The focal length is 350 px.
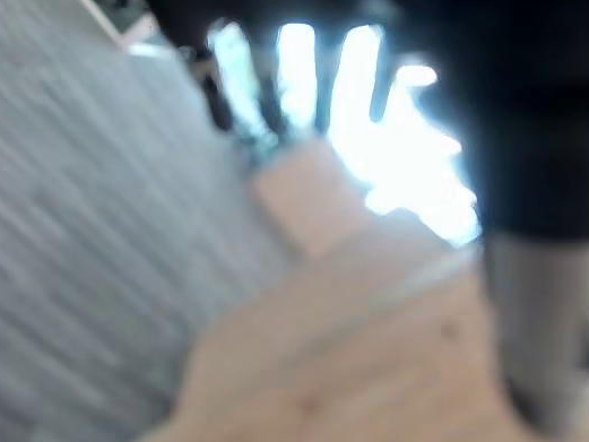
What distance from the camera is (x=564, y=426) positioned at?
0.070 meters

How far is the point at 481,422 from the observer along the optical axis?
0.148 meters

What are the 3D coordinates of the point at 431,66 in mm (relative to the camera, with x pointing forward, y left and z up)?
(54, -21, 23)

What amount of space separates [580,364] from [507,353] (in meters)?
0.012

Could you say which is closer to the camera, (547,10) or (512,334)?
(547,10)

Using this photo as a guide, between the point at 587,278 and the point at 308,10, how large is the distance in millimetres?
77

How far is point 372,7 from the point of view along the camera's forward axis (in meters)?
0.071

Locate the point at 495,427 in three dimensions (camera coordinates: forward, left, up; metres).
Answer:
(0.145, -0.087, -0.089)

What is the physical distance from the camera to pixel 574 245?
5.2 cm

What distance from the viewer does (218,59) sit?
159 mm

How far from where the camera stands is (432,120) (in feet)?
0.190

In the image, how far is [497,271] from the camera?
0.204 ft

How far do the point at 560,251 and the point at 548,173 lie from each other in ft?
0.042

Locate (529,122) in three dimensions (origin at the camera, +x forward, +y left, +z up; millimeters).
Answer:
(47, -31, 13)

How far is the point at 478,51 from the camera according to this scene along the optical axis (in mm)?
48

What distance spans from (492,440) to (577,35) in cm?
16.2

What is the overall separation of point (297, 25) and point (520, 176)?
6.5 centimetres

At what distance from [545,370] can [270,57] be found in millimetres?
144

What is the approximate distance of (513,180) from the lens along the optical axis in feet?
0.170
